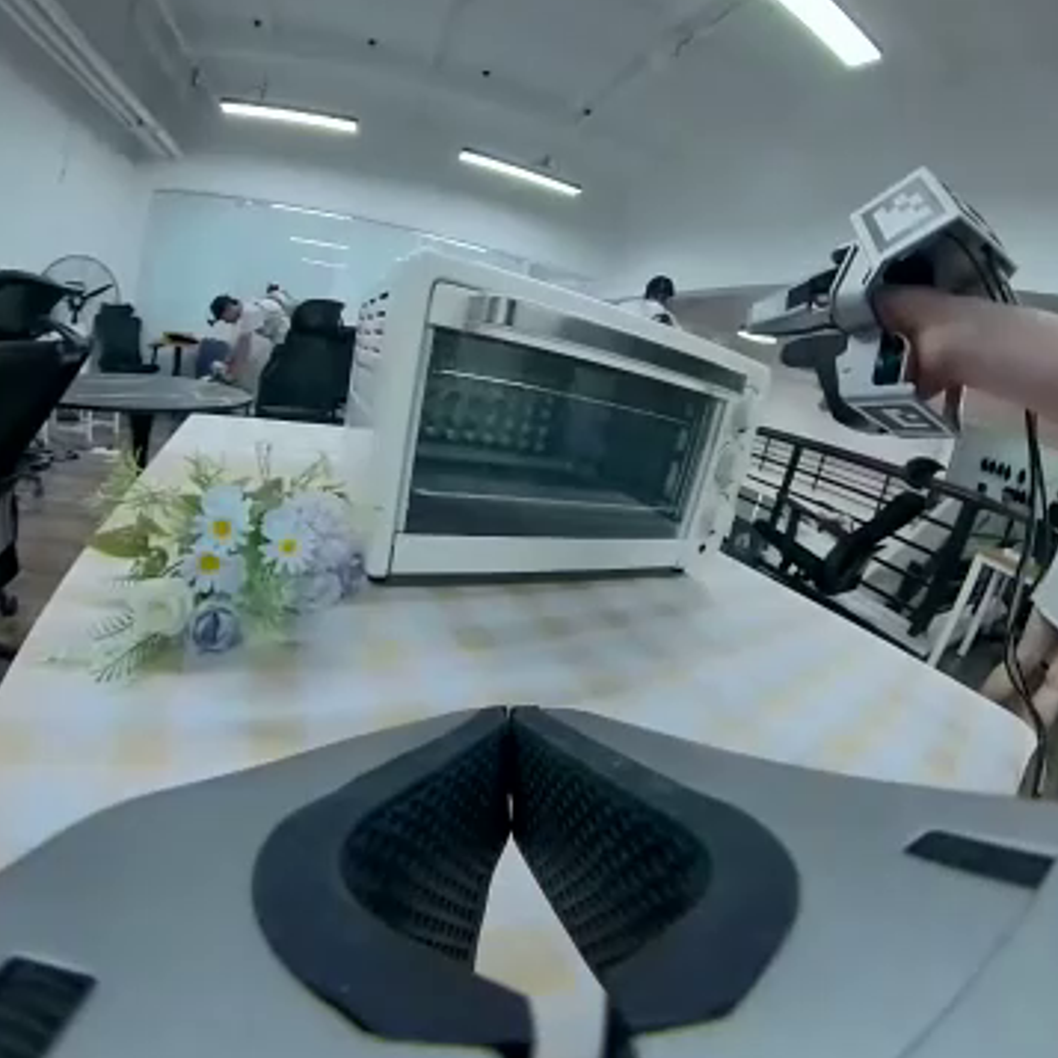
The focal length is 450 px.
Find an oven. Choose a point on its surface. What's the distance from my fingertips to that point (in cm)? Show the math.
Where the fingertips would meet: pixel (537, 698), depth: about 11.0 cm
Oven: pixel (549, 451), depth: about 41.0 cm
Forward = object depth - fingertip depth = 41.0 - 11.0 = 30.0 cm
Right of the fingertips: about 3.1 cm
Down from the fingertips: about -9.1 cm
Distance = sqrt(forward^2 + right^2 + down^2) = sqrt(30.0^2 + 3.1^2 + (-9.1)^2) = 31.5 cm
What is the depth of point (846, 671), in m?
0.397
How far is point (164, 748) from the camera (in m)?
0.187
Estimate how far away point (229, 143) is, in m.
3.679
